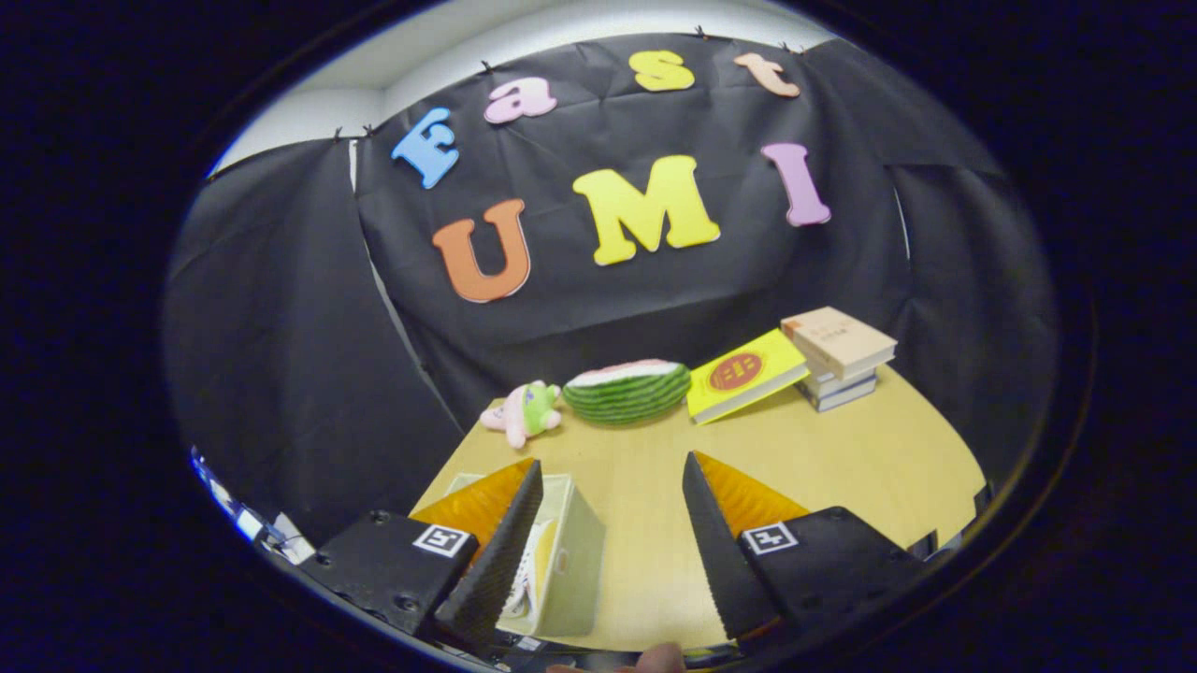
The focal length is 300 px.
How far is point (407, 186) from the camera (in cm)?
70.6
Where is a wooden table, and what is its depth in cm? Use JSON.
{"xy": [842, 458], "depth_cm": 36.6}
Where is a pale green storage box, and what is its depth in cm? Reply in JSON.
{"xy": [570, 561], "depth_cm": 25.6}
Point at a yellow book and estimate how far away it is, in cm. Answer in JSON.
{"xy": [745, 374], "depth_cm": 59.8}
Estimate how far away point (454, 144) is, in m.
0.64
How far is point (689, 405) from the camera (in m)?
0.63
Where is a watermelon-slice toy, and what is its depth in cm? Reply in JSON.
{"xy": [627, 390], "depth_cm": 61.4}
